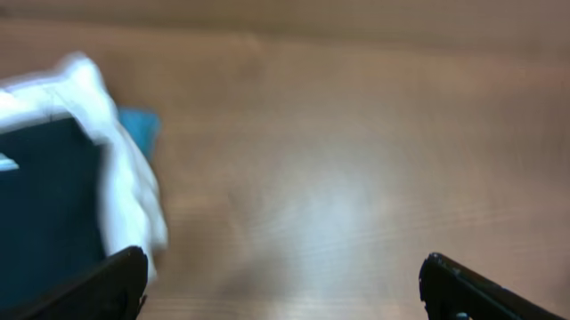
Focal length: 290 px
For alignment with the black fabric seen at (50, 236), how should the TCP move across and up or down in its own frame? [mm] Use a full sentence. In gripper coordinates, pointing the fingers straight at the black fabric seen at (50, 236) calls for a shift of 186 mm to the left and 82 mm down.
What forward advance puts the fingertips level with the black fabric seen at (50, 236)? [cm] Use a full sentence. In the pointing direction, the distance still to close between the jaws and the black fabric seen at (50, 236) is 10.6 cm.
